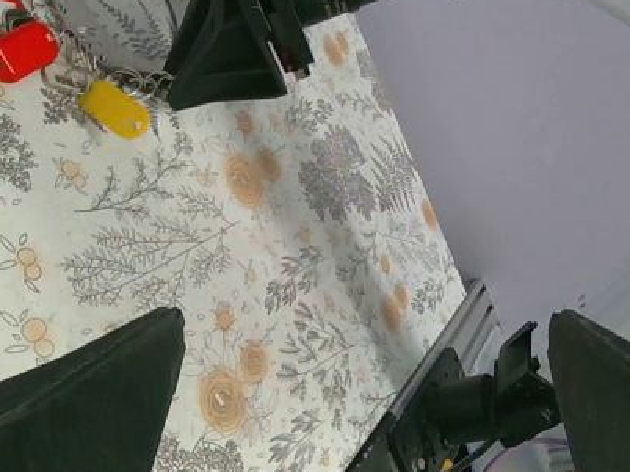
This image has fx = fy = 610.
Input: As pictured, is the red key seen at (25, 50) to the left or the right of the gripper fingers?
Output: Left.
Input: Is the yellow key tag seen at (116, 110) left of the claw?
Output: Yes.
